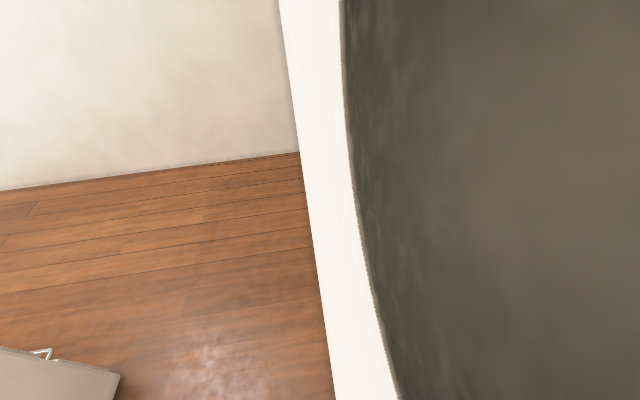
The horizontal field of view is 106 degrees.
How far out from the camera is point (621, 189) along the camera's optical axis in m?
0.081

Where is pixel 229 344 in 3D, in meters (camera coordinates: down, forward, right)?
(0.623, 1.055, -0.390)

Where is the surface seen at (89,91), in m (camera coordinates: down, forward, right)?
(-0.627, 1.414, -1.332)

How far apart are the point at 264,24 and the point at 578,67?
1.550 meters

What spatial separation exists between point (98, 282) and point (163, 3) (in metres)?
1.442

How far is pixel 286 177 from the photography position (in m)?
1.741

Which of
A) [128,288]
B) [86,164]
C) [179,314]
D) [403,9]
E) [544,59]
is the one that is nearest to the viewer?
[544,59]

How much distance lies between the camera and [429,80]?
0.183 metres

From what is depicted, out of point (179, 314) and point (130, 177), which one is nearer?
point (179, 314)

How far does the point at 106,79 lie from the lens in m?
1.382

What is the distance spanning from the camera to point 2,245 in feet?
4.840

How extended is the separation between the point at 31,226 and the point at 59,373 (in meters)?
1.347

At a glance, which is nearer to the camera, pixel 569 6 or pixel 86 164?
pixel 569 6

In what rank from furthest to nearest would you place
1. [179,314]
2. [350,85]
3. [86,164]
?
[86,164] > [179,314] > [350,85]

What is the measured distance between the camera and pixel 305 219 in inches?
58.38

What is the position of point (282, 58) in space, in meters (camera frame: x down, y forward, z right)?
(-0.828, 1.432, -0.219)

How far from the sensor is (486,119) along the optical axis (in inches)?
5.28

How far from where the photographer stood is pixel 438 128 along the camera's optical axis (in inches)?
7.10

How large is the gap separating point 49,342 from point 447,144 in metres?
1.739

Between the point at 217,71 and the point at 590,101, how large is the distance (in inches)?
66.03

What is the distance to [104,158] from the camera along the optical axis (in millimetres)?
1739

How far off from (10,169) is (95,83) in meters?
1.029

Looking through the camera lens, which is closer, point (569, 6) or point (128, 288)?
point (569, 6)
